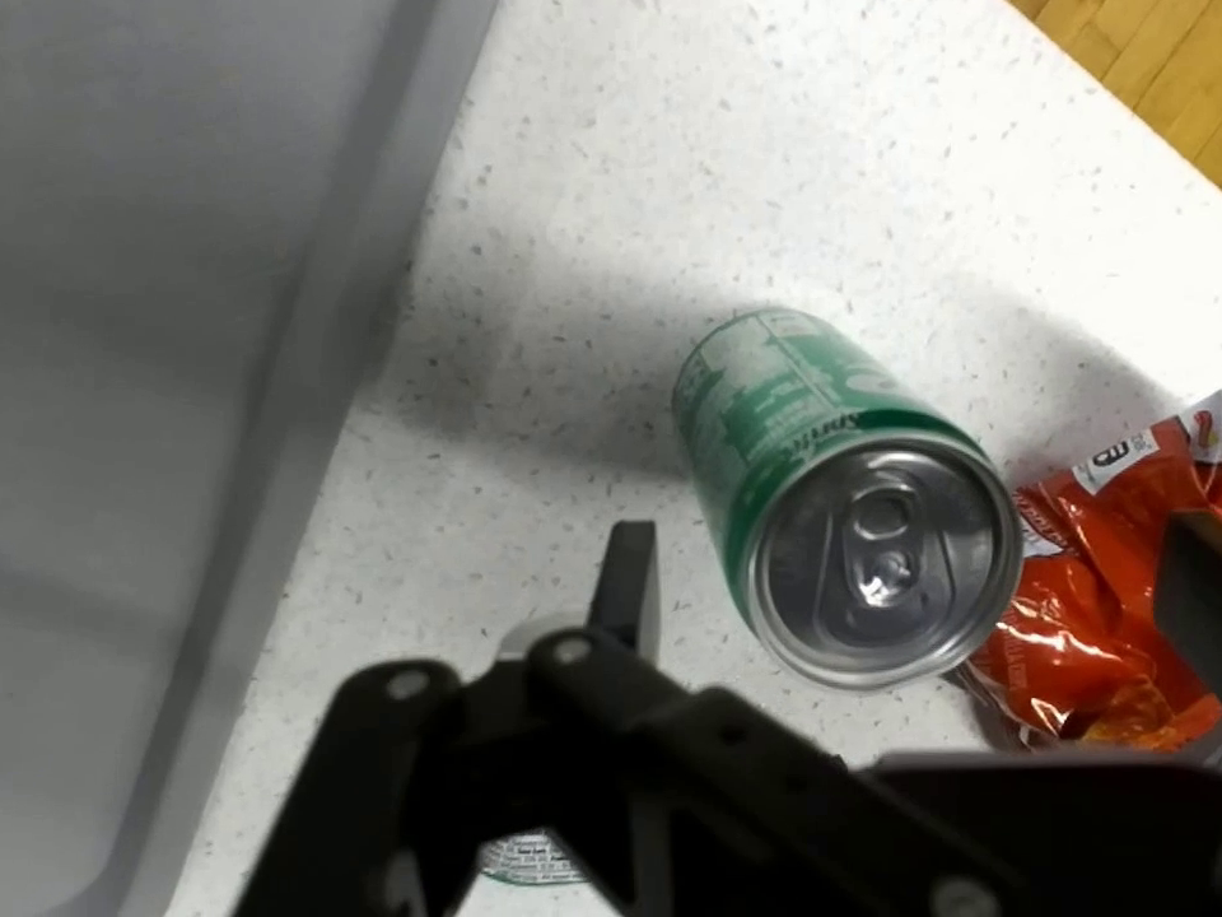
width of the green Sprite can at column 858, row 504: 0.05 metres
